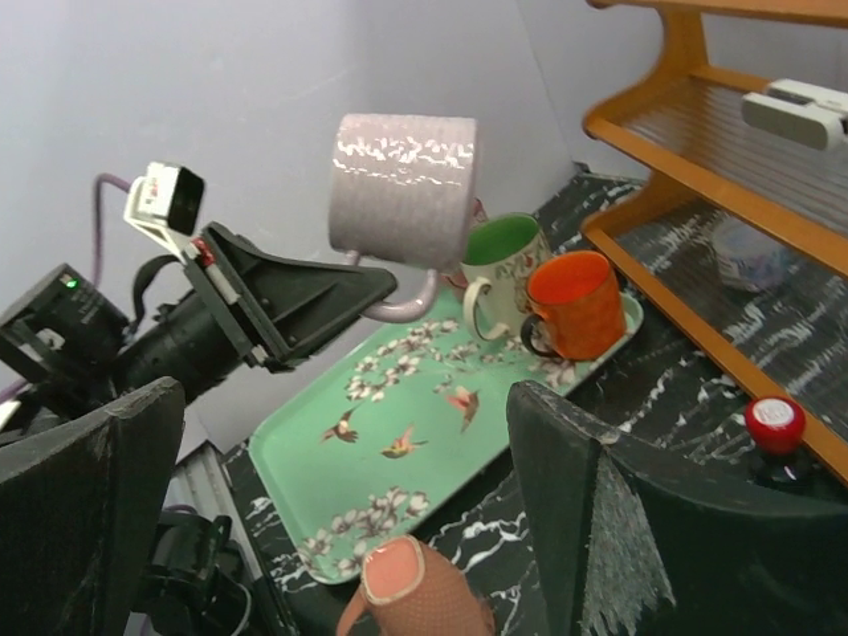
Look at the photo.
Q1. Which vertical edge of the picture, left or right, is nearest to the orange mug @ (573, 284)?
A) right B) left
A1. A)

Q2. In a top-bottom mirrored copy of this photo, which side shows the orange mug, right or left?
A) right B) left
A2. A)

